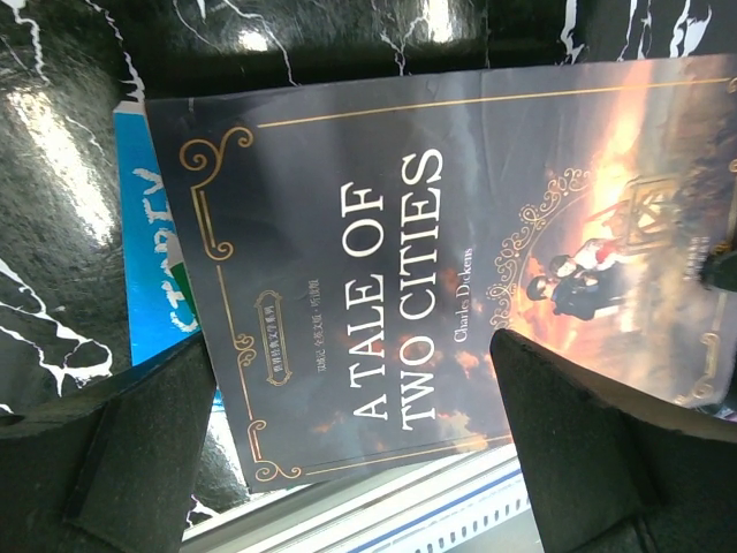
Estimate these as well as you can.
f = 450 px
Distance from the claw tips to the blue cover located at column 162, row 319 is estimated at 3.2 in.
